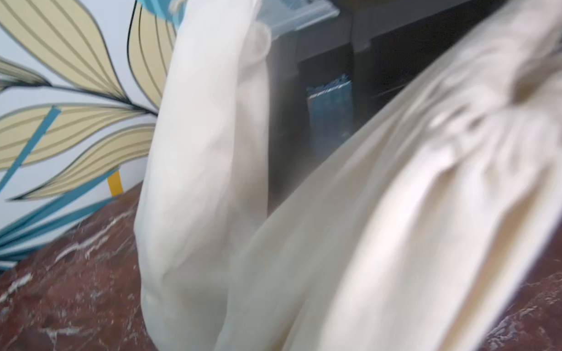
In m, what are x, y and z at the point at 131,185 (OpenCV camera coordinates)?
(-0.243, 0.016, 0.484)

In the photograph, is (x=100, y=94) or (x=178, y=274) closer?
(x=178, y=274)

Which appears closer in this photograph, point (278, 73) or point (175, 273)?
point (175, 273)

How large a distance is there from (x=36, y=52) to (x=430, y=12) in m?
0.42

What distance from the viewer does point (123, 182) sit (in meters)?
0.47

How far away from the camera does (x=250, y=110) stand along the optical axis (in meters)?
0.27

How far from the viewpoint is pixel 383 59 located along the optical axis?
31.8 centimetres

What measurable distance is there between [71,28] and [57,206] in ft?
0.73

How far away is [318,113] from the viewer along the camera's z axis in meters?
0.32

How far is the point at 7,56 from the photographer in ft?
1.08

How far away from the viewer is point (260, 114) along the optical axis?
0.909 feet

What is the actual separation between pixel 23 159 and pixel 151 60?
204mm

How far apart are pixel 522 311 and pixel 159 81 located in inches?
19.57

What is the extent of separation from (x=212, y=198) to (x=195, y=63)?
8.1cm

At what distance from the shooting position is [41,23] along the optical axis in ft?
1.12

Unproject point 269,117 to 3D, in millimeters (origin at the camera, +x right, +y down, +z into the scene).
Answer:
(-12, -49, 291)

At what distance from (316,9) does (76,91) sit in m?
0.30

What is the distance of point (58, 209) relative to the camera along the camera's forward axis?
16.64 inches

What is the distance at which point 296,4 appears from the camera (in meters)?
0.34

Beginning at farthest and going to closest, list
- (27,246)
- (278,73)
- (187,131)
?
(27,246), (278,73), (187,131)

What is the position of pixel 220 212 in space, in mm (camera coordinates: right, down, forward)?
(-45, 27, 223)

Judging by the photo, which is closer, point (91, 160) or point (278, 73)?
point (278, 73)

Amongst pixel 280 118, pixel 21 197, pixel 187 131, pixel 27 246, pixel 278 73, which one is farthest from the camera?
pixel 27 246
